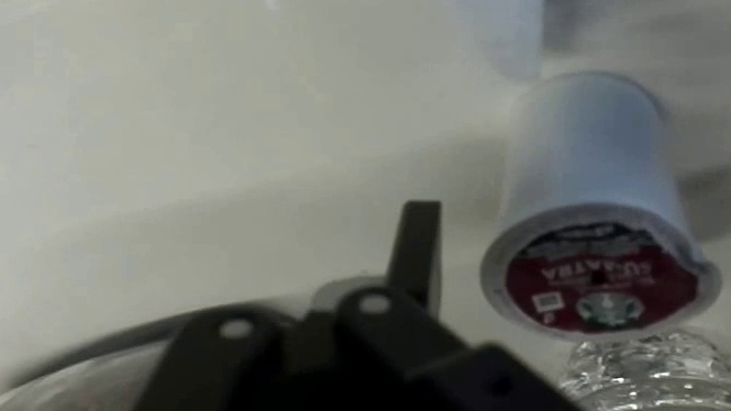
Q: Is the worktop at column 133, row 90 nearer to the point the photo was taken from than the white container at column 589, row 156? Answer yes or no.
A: no
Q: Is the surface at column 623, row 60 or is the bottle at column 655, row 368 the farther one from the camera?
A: the bottle at column 655, row 368
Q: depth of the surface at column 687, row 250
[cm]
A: 16.3 centimetres
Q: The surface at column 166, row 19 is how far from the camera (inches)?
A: 7.3 inches
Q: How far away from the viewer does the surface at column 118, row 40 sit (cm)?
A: 19.2 centimetres
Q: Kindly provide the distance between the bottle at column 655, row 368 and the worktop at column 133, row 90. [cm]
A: 18.9 centimetres
